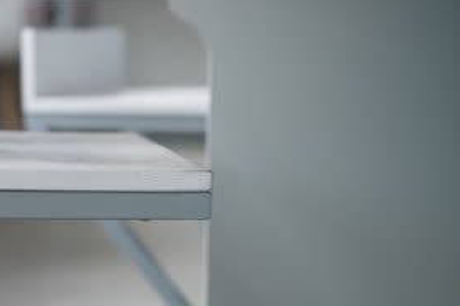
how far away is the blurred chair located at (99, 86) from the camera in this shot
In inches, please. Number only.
113
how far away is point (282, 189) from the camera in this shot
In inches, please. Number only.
73
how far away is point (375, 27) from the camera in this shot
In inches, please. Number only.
72
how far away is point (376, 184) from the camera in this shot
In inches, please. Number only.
72
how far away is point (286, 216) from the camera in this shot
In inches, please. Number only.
74
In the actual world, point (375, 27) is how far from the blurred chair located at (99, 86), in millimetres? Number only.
1097
